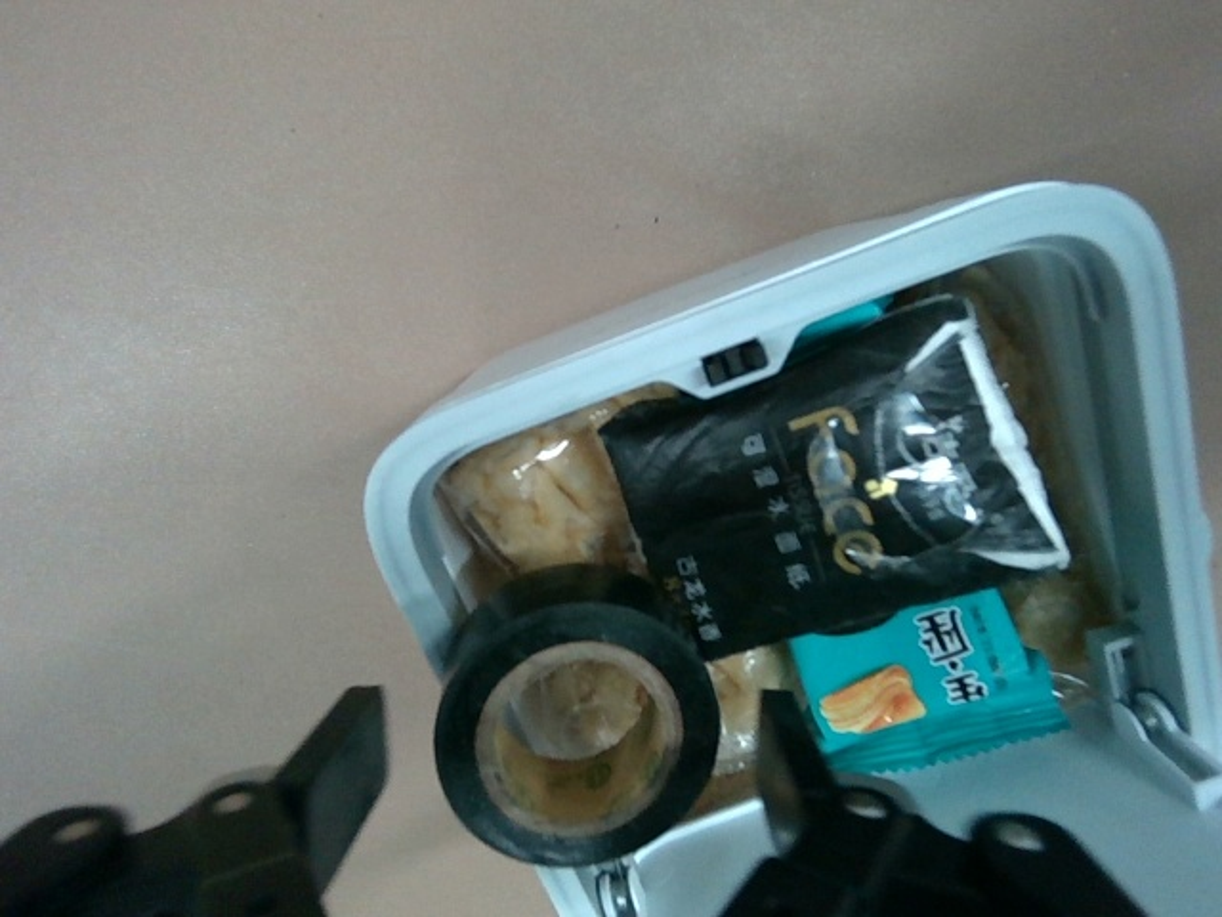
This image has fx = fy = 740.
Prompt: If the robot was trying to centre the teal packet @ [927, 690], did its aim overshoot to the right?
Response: no

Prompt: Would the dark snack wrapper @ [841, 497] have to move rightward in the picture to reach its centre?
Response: no

